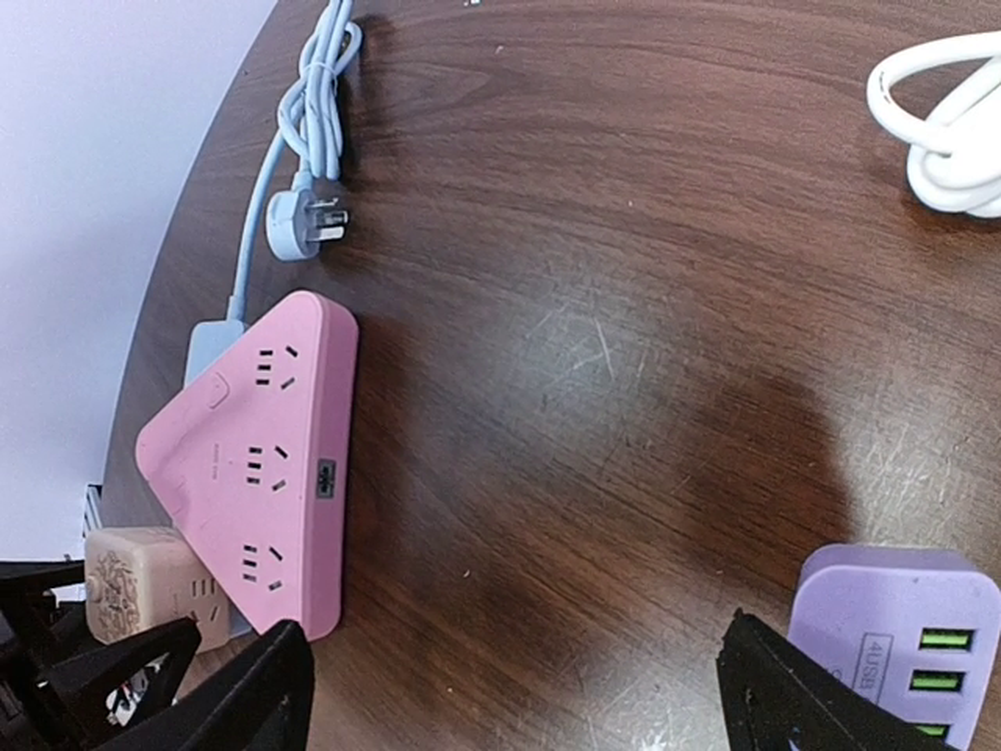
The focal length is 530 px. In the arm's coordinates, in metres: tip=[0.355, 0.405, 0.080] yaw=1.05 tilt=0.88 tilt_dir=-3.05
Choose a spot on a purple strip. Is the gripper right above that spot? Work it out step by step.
Purple strip: pixel (900, 628)
Where the gripper would land: (640, 605)
Gap right in the image ≈ 0.071 m
Gap up in the image ≈ -0.002 m
Image right, in the arm's axes = (cos(yaw), sin(yaw)) = (cos(1.05), sin(1.05)) = (0.498, 0.867)
Image up, in the arm's axes = (-sin(yaw), cos(yaw)) = (-0.867, 0.498)
Move = gap right × image right + gap up × image up = 0.071 × (0.498, 0.867) + (-0.002) × (-0.867, 0.498) = (0.037, 0.061) m
Goal = tip + move = (0.355, 0.405) + (0.037, 0.061) = (0.392, 0.466) m
Length of the move = √(0.037² + 0.061²) = 0.071 m
Lined up (within 0.02 m)? 0.071 ≥ 0.02, so no
